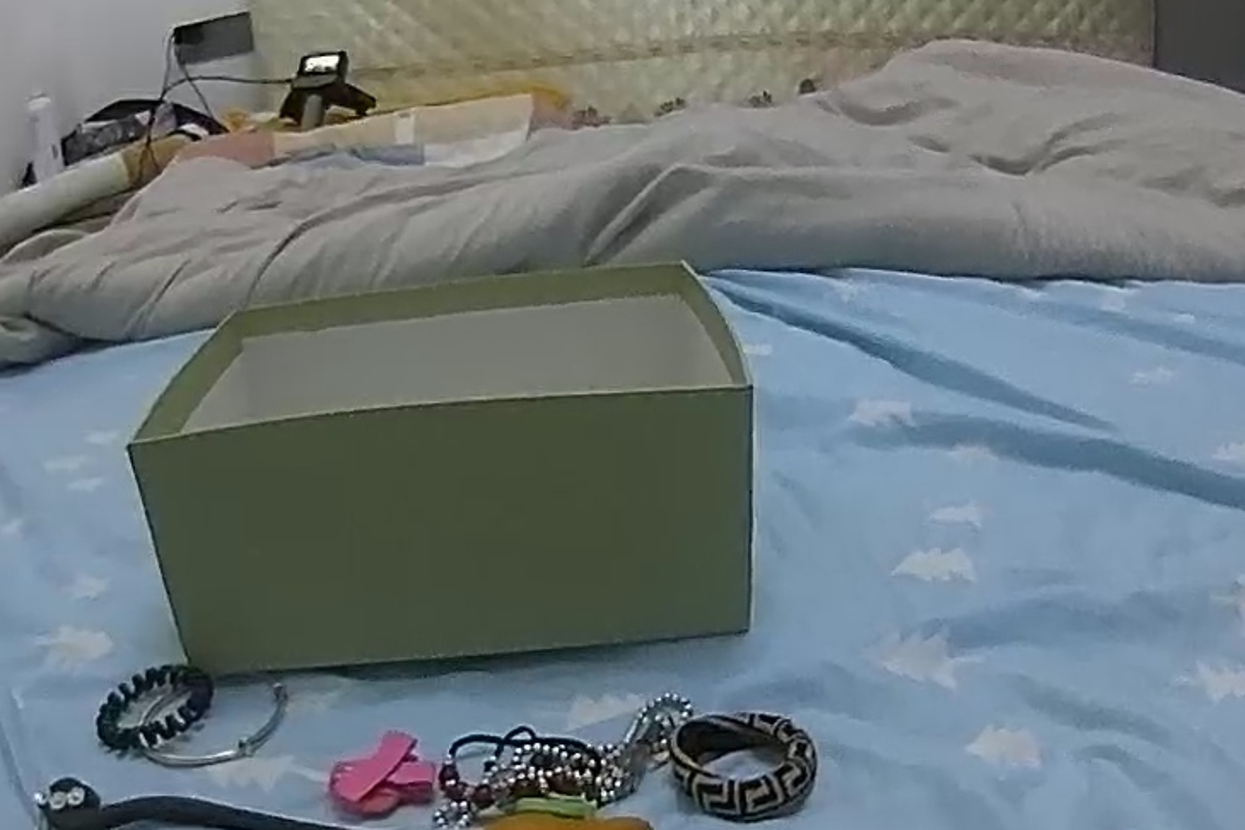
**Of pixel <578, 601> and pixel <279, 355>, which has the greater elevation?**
Pixel <279, 355>.

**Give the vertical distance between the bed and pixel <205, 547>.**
5.9 cm.

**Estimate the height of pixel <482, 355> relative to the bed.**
6.6 cm.

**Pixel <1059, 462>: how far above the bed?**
0.0 cm.

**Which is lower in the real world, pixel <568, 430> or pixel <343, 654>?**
Pixel <343, 654>.

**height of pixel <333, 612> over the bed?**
2.4 cm.

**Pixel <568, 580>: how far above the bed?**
2.9 cm.

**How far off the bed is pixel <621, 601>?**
1.7 cm.

